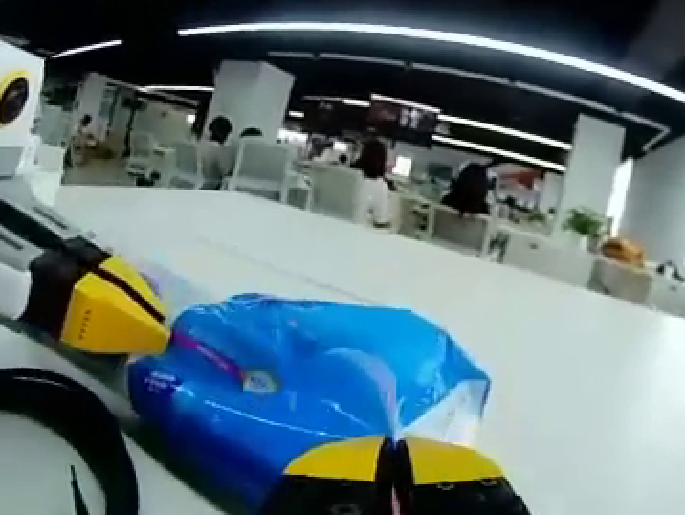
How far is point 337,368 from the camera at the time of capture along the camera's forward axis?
0.540 feet

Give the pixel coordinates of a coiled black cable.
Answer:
(6, 500)

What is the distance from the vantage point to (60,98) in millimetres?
4461

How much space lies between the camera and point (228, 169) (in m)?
3.341

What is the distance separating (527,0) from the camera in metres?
2.662

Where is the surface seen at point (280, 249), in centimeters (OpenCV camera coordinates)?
(-9.0, -1.1, 58.5)

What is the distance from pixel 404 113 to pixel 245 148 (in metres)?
1.329

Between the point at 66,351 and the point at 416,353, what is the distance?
0.655 feet

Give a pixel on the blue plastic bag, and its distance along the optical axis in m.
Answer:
(303, 376), 0.164 m

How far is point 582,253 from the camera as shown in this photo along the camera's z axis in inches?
102.91

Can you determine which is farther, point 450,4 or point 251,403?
point 450,4

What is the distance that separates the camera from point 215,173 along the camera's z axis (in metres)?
3.394

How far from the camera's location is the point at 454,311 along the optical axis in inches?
18.21

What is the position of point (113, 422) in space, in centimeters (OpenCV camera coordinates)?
(-9.2, 6.4, 13.4)

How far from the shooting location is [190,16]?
4.183 meters

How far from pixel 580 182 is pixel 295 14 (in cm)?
387.2

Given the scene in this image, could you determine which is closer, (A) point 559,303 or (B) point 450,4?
(A) point 559,303

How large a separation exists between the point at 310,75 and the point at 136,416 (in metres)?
5.376

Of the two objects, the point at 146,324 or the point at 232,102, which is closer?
the point at 146,324
